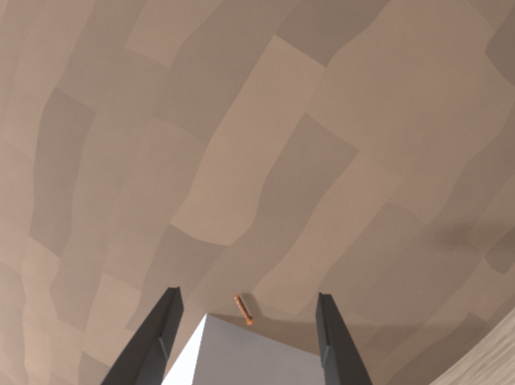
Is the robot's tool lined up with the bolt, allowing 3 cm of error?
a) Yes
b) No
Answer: b
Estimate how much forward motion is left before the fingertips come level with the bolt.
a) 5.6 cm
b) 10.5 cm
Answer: a
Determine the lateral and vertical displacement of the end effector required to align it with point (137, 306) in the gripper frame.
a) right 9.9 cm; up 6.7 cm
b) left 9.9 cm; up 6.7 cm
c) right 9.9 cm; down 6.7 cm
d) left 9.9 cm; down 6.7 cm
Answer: d
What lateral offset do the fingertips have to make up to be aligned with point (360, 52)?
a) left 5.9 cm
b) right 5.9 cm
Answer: b
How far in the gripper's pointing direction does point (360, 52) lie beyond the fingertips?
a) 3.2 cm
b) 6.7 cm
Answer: b
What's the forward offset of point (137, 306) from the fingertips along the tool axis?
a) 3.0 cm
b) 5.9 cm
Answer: b
